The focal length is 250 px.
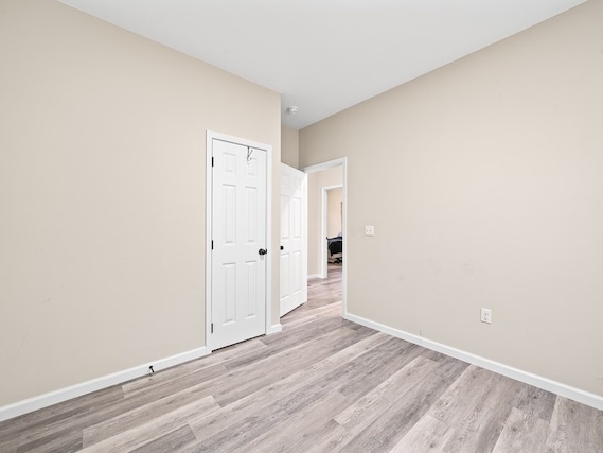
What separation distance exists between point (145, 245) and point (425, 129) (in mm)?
2864

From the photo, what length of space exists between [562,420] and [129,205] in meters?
3.37

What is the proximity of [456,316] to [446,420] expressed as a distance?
3.37 feet

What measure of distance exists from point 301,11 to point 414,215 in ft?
6.81

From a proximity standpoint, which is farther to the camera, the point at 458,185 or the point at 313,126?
the point at 313,126

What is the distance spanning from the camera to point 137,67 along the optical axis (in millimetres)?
2079

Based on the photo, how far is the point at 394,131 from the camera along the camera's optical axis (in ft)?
9.46

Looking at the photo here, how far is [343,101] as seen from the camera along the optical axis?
125 inches

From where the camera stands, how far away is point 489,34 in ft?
6.81

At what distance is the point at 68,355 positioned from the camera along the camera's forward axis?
1.79 metres

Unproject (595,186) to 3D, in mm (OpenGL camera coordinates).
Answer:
(1997, 274, -1757)

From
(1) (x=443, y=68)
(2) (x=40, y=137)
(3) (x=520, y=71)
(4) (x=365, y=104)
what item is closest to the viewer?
(2) (x=40, y=137)

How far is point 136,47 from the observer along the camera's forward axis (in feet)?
6.80

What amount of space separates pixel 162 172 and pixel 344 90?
2151 millimetres

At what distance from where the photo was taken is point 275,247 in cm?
295

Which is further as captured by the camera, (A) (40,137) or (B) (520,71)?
(B) (520,71)

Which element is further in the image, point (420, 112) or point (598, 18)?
point (420, 112)

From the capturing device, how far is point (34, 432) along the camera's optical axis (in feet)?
4.95

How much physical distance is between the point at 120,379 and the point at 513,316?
3.18 m

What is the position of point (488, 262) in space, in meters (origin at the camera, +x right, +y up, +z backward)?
(1.62, -0.31, -2.23)

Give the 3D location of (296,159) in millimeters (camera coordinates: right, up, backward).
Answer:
(-87, 1073, -4097)

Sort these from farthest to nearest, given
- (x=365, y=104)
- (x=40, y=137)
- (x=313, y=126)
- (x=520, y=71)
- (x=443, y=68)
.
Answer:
(x=313, y=126) → (x=365, y=104) → (x=443, y=68) → (x=520, y=71) → (x=40, y=137)

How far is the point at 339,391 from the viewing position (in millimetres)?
1904
